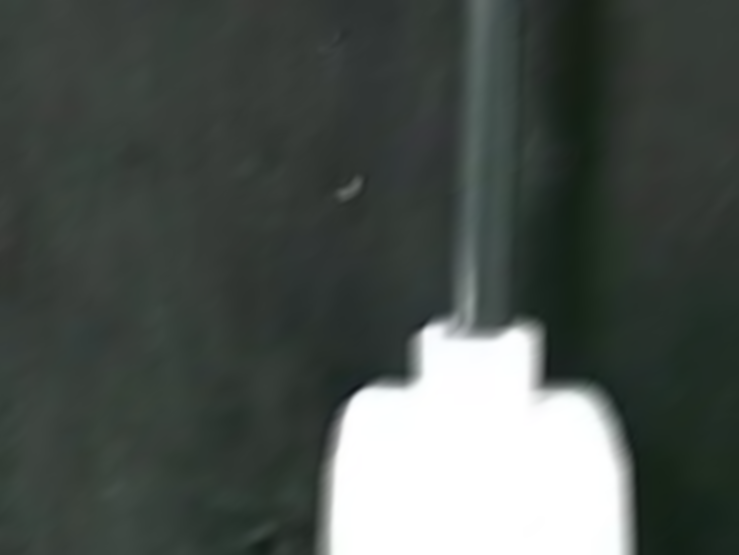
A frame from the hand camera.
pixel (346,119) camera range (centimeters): 13
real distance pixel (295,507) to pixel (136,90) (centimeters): 5
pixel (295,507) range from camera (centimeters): 14
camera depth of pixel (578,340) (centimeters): 13
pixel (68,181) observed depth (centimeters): 13
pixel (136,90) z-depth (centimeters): 13
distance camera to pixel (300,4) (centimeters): 13
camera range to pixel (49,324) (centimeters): 14
